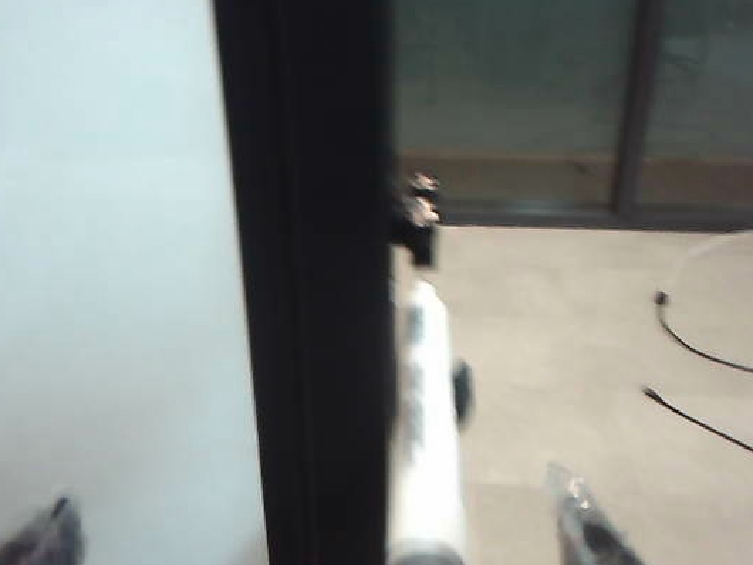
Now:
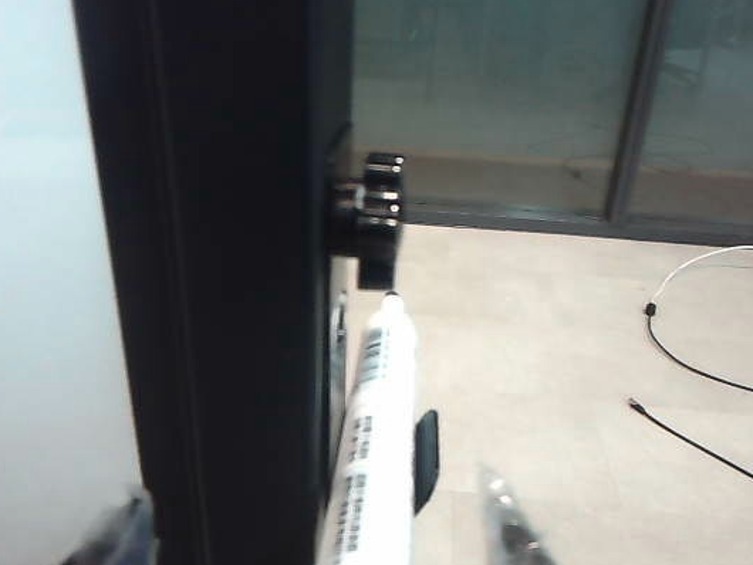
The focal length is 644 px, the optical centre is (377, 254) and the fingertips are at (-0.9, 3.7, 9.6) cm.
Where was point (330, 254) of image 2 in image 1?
[390, 243]
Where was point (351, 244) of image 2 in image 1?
[405, 232]
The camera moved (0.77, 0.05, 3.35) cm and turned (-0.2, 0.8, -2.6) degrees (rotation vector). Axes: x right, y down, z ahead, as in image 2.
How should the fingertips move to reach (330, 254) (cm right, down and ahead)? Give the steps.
In image 1: (390, 243)
Lens distortion: small
With the camera's turn undone = (390, 243) rotated by (0.2, -0.8, 2.6) degrees = (382, 241)
Disparity in x = 382 - 330 = 52 px
Pixels from centre = 382 - 377 = 5 px
Depth = (focal length * move right - pixels from centre * move ahead) / disparity = (644 * 0.77 - 5 * 3.35) / 52 = (495.88 - 16.75) / 52 = 479.13 / 52 = 9.2 cm
Right of the camera = (x - centre x) * depth / focal length = (330 - 377) * 9.2 / 644 = -0.7 cm
Down from the camera = (y - centre y) * depth / focal length = (254 - 254) * 9.2 / 644 = 0.0 cm
From the fingertips = (right, down, depth) - fingertips = (-0.7, 0.0, 9.2) - (-0.9, 3.7, 9.6) = (0.2, -3.7, -0.4) cm
Would closing now pinch that exact spot? no
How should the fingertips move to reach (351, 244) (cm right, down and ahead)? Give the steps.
In image 1: (405, 232)
Lens distortion: small
With the camera's turn undone = (405, 232) rotated by (0.2, -0.8, 2.6) degrees = (397, 231)
Disparity in x = 397 - 351 = 46 px
Pixels from centre = 397 - 377 = 20 px
Depth = (focal length * move right - pixels from centre * move ahead) / disparity = (644 * 0.77 - 20 * 3.35) / 46 = (495.88 - 67) / 46 = 428.88 / 46 = 9.3 cm
Right of the camera = (x - centre x) * depth / focal length = (351 - 377) * 9.3 / 644 = -0.4 cm
Down from the camera = (y - centre y) * depth / focal length = (244 - 254) * 9.3 / 644 = -0.1 cm
From the fingertips = (right, down, depth) - fingertips = (-0.4, -0.1, 9.3) - (-0.9, 3.7, 9.6) = (0.5, -3.8, -0.3) cm
Would closing now pinch that exact spot? no
